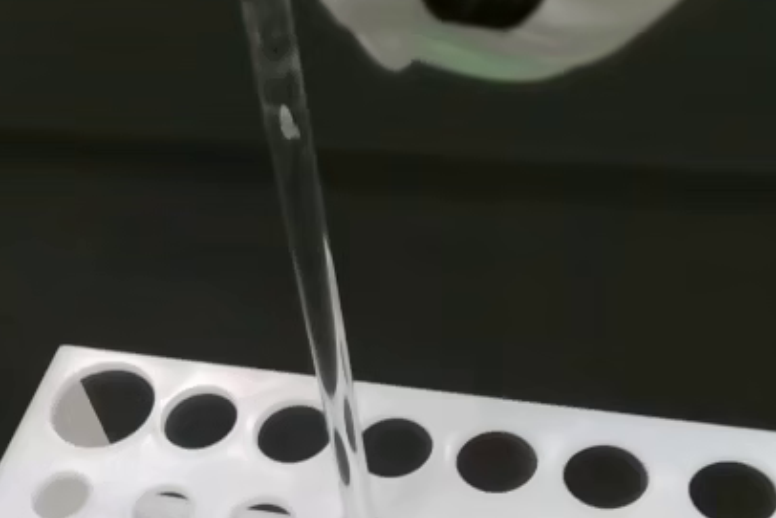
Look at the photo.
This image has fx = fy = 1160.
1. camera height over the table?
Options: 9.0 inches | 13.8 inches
13.8 inches
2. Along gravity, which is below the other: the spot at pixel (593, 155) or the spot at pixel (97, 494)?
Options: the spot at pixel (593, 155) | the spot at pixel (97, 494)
the spot at pixel (593, 155)
